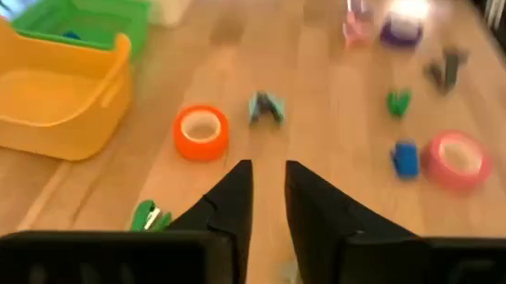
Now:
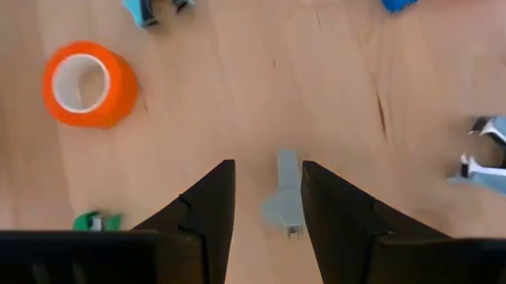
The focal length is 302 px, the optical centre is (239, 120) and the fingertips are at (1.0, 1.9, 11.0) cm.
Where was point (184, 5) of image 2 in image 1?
[278, 120]
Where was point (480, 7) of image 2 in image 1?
[456, 201]
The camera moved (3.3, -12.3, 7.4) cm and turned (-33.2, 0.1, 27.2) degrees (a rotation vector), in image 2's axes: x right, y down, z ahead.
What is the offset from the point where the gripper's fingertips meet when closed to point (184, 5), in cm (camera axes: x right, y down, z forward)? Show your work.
Same point in image 1: (278, 120)
Lens distortion: small
Corrected for the turn = (278, 120) rotated by (33.2, -0.1, -27.2) degrees = (233, -94)
Disparity in y = -94 - 5 = -99 px
Pixels from centre = -94 - 120 = -214 px
Depth = (focal length * move down - pixels from centre * move ahead) / disparity = (302 * (-12.3) - (-214) * 7.4) / (-99) = (-3714.6 - (-1583.6)) / (-99) = -2131 / (-99) = 21.5 cm
Right of the camera = (x - centre x) * depth / focal length = (184 - 239) * 21.5 / 302 = -3.9 cm
Down from the camera = (y - centre y) * depth / focal length = (5 - 120) * 21.5 / 302 = -8.2 cm
Offset = (right, down, depth) - fingertips = (-3.9, -8.2, 21.5) - (1.0, 1.9, 11.0) = (-4.9, -10.1, 10.5) cm
Is that point where the fingertips would close? no
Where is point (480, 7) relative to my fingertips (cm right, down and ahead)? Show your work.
Same point in image 1: (456, 201)
Lens distortion: small
Corrected for the turn = (456, 201) rotated by (33.2, -0.1, -27.2) degrees = (451, -98)
Disparity in y = -98 - 7 = -105 px
Pixels from centre = -98 - 120 = -218 px
Depth = (focal length * move down - pixels from centre * move ahead) / disparity = (302 * (-12.3) - (-218) * 7.4) / (-105) = (-3714.6 - (-1613.2)) / (-105) = -2101.4 / (-105) = 20.0 cm
Right of the camera ≈ 16.2 cm
Down from the camera ≈ -7.6 cm
Offset = (right, down, depth) - fingertips = (16.2, -7.6, 20.0) - (1.0, 1.9, 11.0) = (15.2, -9.5, 9.0) cm
Is that point where the fingertips would close? no
